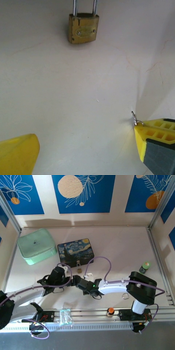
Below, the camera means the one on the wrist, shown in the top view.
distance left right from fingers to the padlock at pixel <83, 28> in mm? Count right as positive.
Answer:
-26
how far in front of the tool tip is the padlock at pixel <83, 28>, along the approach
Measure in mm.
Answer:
77
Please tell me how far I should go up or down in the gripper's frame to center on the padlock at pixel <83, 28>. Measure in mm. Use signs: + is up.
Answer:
+62
